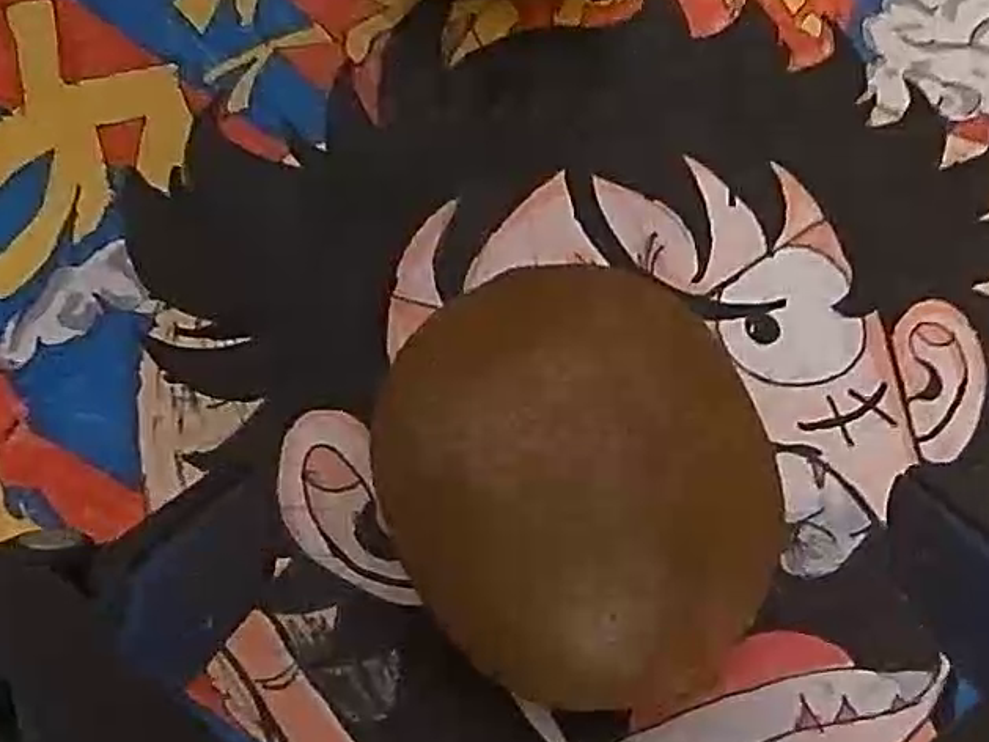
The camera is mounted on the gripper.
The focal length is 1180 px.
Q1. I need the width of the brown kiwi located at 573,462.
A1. Maybe 5.2 cm.

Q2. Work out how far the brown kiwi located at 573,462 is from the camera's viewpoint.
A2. Somewhere near 14.5 cm.

